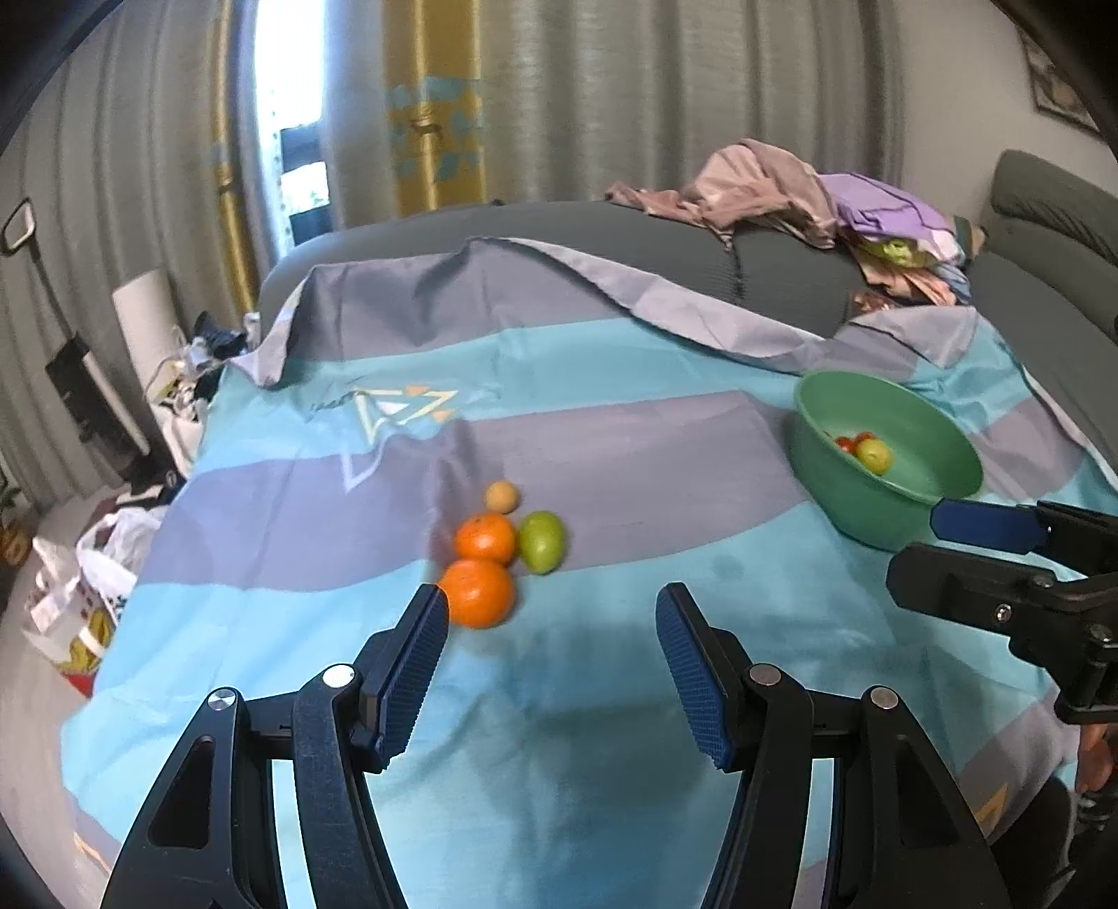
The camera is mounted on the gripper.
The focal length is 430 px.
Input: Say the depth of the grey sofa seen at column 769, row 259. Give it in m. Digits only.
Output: 0.578
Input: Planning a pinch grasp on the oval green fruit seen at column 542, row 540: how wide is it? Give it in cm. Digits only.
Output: 3.4
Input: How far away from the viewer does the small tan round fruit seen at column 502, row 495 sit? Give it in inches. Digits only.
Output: 12.9
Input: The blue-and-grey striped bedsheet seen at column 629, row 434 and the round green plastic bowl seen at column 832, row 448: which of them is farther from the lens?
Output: blue-and-grey striped bedsheet
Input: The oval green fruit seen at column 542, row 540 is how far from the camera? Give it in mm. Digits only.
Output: 281
